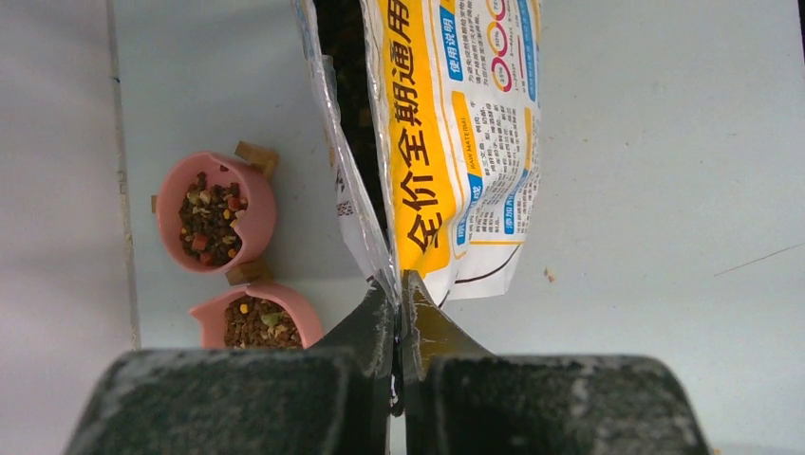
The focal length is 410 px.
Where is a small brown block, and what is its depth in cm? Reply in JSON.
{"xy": [252, 270], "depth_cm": 43.5}
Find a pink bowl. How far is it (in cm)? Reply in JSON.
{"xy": [205, 161], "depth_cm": 43.5}
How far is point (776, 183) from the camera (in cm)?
31.7
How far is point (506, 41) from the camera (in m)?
0.21
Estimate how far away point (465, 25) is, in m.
0.19
